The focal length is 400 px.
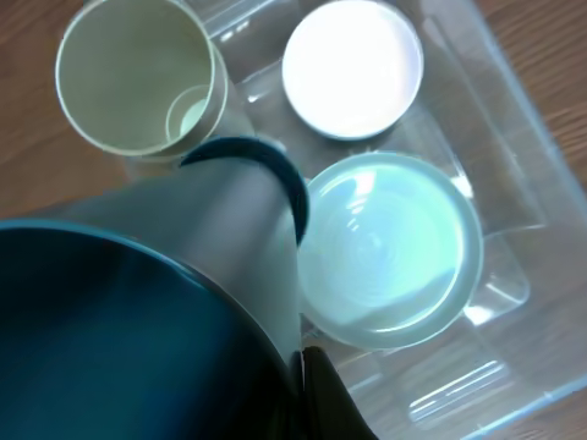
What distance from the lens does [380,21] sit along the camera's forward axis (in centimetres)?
34.3

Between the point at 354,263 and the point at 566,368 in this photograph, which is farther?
the point at 354,263

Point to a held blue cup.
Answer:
[188,245]

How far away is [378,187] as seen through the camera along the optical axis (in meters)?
0.390

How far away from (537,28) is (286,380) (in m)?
0.469

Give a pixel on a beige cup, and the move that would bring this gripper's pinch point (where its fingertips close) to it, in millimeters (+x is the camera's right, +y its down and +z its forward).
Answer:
[133, 75], offset (-115, -138, 190)

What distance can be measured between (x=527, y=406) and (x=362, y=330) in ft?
0.514

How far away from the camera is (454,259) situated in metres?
0.386

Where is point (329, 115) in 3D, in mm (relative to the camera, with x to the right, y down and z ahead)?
(32, -92, 349)

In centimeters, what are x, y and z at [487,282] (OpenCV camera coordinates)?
(19.9, 6.5, 40.2)

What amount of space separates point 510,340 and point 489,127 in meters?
0.222

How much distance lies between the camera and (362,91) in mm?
347

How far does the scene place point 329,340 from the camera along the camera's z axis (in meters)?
0.416

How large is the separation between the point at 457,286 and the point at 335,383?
1.131 ft

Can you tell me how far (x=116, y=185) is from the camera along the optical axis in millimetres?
438

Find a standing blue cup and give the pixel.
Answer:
(287,183)

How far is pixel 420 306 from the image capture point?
1.280 ft

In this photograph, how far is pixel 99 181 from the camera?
1.445 feet

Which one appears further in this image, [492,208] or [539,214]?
[492,208]

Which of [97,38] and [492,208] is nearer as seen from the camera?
[97,38]
